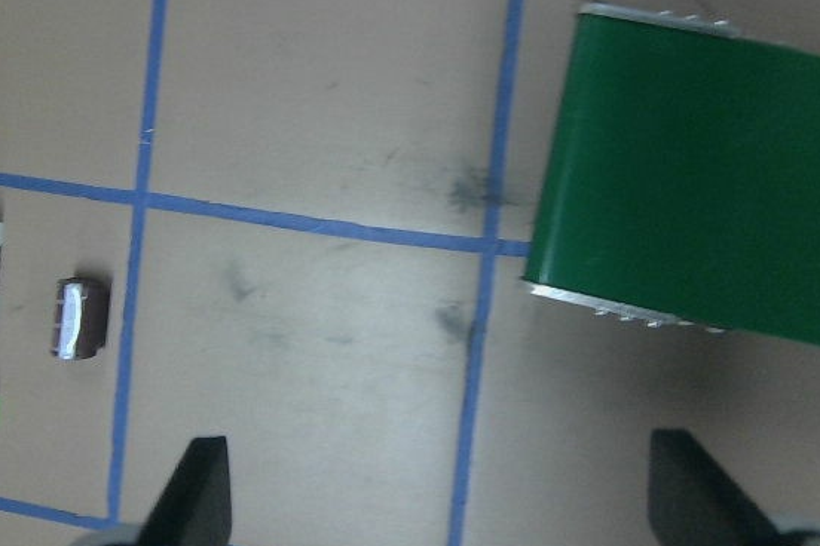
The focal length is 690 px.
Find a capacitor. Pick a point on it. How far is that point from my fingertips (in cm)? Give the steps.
Where the fingertips would meet: pixel (433, 449), depth ≈ 16.0 cm
Capacitor: pixel (80, 330), depth ≈ 46.4 cm
Ahead = object depth - fingertip depth = 46.4 - 16.0 = 30.4 cm
Right of the fingertips ≈ -21.5 cm
Down from the fingertips ≈ 3.0 cm
Distance = √(ahead² + right² + down²) = √(30.4² + (-21.5)² + 3.0²) = 37.4 cm
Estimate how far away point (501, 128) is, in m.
0.444
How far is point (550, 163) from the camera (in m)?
0.374
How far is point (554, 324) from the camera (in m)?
0.443
